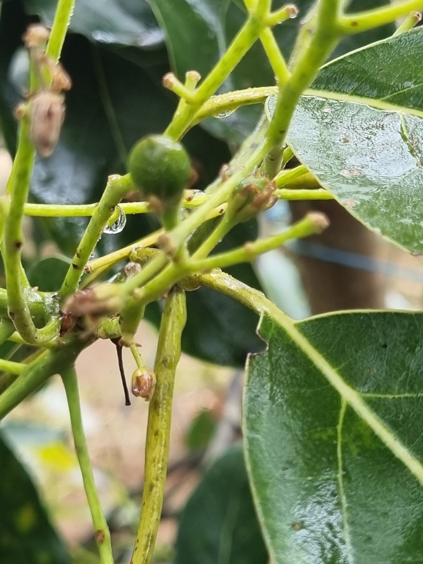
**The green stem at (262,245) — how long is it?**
Approximately 21 millimetres.

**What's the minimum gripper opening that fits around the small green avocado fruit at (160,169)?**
Roughly 9 millimetres.

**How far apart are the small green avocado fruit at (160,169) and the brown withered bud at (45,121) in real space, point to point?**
I get 17 millimetres.

